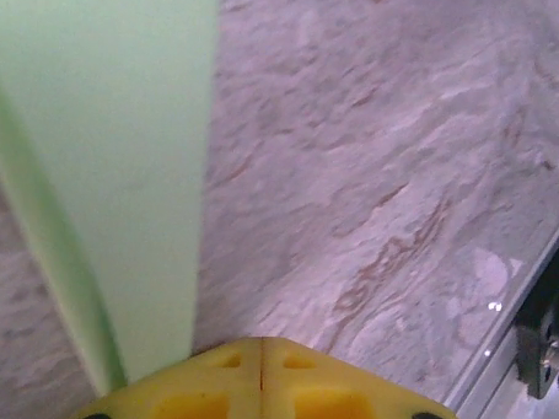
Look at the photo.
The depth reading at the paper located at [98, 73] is 6.1 centimetres.
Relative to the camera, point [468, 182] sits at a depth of 15.0 centimetres.
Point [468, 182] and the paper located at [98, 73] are 12.0 centimetres apart.
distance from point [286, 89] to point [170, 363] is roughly 5.2 centimetres
